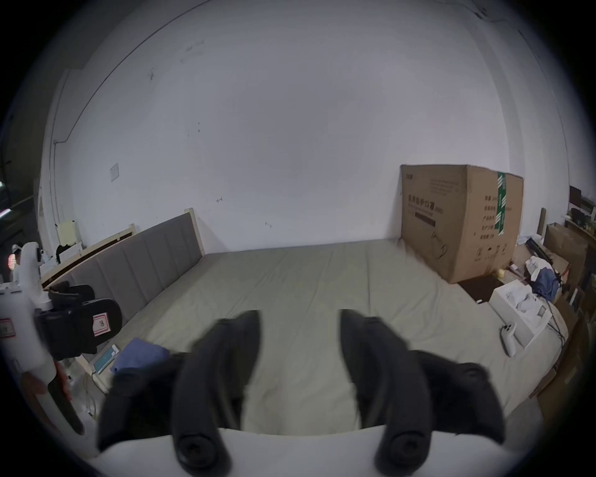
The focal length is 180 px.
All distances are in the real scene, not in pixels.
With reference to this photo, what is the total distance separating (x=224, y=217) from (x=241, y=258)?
33.3cm

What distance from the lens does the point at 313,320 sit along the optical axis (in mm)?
546

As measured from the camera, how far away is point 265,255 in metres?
1.110

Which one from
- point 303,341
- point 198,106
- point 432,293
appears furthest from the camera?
point 198,106

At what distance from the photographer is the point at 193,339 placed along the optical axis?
0.482m

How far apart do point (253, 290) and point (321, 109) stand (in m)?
1.074

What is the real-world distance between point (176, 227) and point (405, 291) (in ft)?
4.332

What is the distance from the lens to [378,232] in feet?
3.654

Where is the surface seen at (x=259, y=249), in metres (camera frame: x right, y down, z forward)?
(-0.275, 0.074, 1.252)

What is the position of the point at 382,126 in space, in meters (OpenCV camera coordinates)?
(0.524, -0.690, 0.866)

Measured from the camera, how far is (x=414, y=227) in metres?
0.903

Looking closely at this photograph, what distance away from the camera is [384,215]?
1.072m

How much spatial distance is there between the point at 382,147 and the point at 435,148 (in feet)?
1.319

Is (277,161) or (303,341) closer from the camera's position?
(303,341)

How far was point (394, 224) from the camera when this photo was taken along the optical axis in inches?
42.59

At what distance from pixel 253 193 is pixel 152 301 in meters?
0.902

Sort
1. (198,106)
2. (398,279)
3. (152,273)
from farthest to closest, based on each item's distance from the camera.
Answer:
(198,106), (152,273), (398,279)

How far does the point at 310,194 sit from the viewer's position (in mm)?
1082

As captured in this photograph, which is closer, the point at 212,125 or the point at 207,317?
the point at 207,317

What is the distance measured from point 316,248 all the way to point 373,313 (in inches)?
25.05

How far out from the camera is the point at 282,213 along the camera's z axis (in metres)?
1.144

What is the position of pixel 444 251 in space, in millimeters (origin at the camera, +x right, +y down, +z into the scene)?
(657, 56, 610)

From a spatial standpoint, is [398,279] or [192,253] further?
[192,253]
